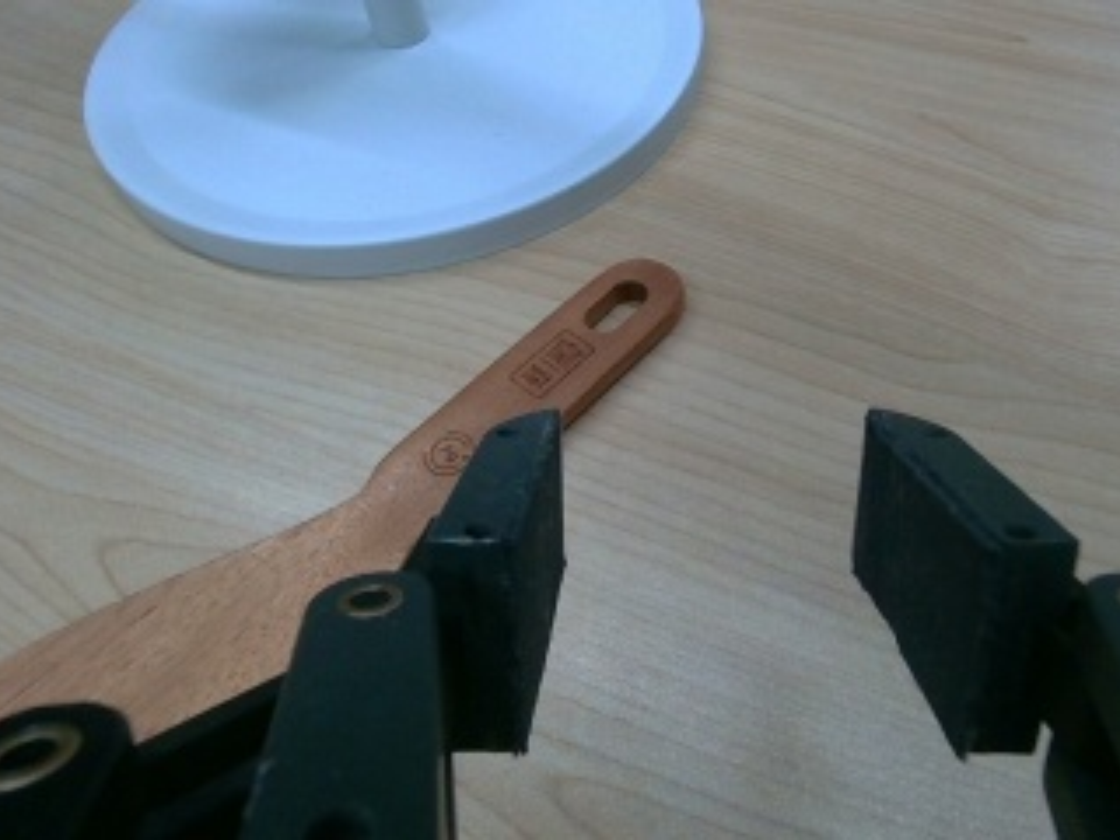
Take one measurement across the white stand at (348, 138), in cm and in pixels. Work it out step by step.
Actual span ≈ 18.0 cm
Edge pixels: (92, 138), (670, 138)
Span in the image = 670 - 92 = 578 px
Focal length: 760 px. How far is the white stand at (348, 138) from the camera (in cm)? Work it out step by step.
Depth = focal length · actual span / span in the image = 760 · 18.0 / 578 = 23.7 cm
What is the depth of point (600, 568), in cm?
16.6
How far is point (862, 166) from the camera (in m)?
0.235
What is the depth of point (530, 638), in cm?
7.9
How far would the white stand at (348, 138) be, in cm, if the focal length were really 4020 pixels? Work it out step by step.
Depth = focal length · actual span / span in the image = 4020 · 18.0 / 578 = 125.2 cm
